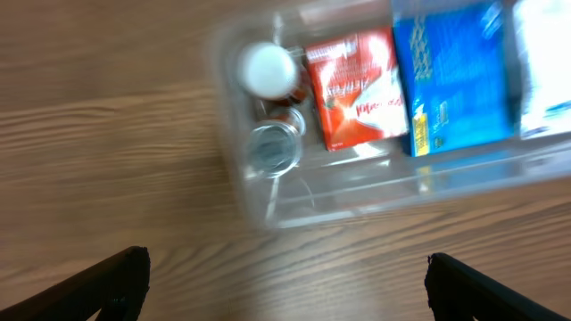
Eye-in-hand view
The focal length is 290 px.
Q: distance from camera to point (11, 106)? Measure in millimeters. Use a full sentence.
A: The camera is separated from point (11, 106) by 272 mm.
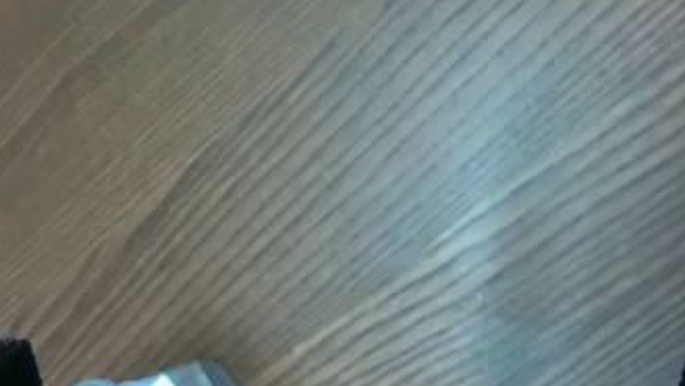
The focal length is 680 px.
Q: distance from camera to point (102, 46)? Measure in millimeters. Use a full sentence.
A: The camera is separated from point (102, 46) by 412 mm.
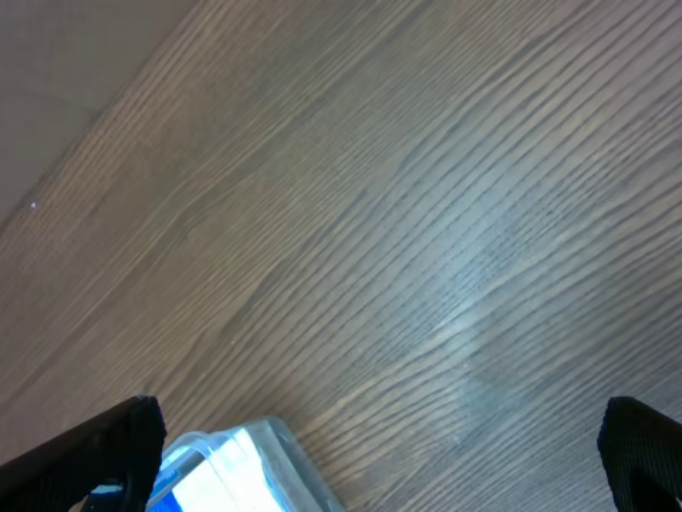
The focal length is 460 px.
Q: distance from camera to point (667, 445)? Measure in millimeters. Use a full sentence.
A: The camera is separated from point (667, 445) by 68 mm.
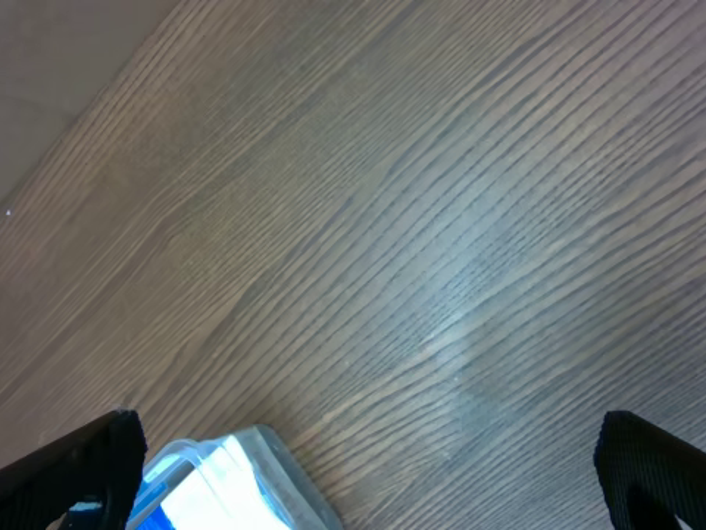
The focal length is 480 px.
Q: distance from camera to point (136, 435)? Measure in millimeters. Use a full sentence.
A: The camera is separated from point (136, 435) by 96 mm.
